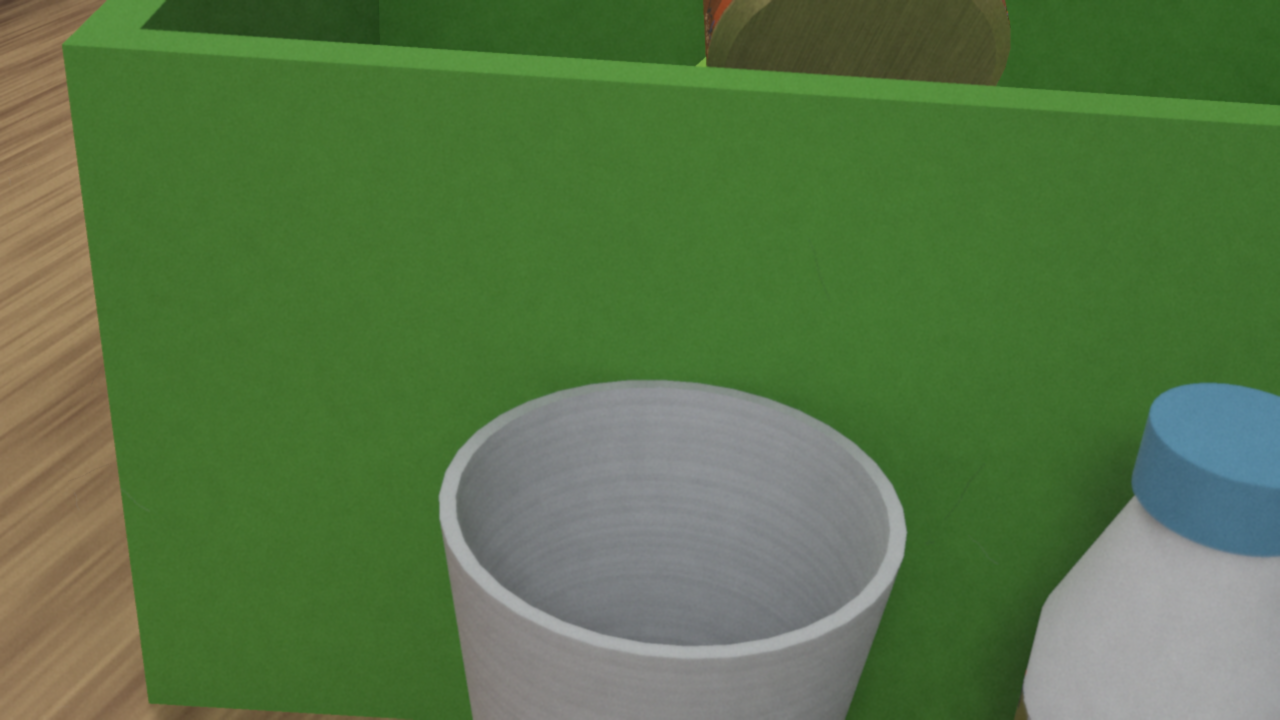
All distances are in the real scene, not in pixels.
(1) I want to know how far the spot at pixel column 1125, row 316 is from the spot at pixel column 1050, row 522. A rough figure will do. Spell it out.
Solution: Fifty-four millimetres.
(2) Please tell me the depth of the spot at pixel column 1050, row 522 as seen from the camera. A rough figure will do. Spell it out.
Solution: Three hundred fifty-two millimetres.
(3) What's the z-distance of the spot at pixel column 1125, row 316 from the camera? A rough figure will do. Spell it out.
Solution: Three hundred twenty-five millimetres.
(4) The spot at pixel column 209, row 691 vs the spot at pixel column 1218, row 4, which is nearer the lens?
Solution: The spot at pixel column 209, row 691.
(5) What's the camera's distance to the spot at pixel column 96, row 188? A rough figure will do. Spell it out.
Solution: Three hundred fifteen millimetres.
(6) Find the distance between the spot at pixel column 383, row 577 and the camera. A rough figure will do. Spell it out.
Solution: Three hundred sixty-four millimetres.
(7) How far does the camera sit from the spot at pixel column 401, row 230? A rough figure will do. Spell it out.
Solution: Three hundred eighteen millimetres.
